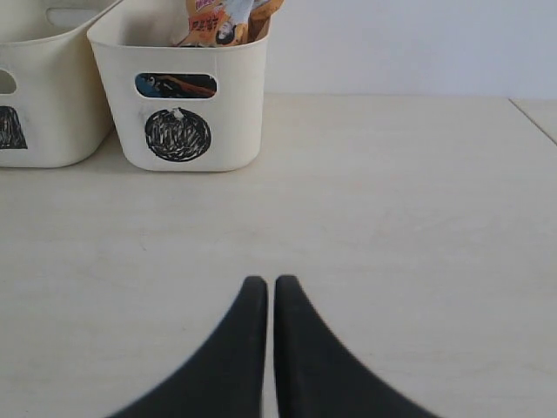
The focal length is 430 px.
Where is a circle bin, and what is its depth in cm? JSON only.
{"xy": [183, 97], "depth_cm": 42.8}
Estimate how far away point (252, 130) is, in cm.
47.1
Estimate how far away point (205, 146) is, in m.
0.455
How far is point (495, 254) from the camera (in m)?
0.384
